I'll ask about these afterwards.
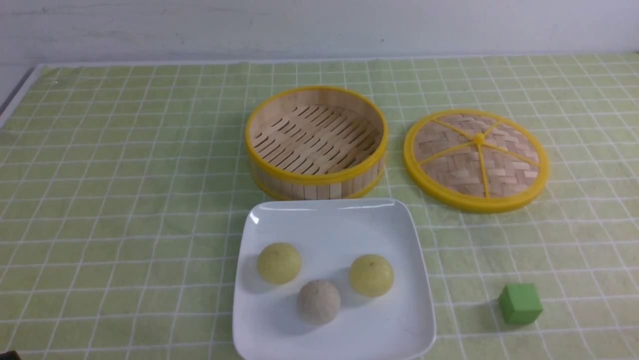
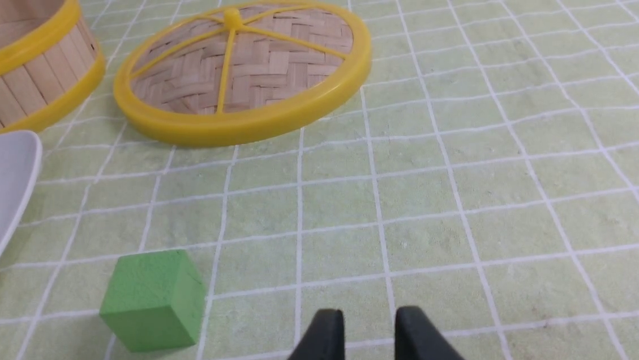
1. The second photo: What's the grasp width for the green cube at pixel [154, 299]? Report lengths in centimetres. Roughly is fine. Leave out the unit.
5
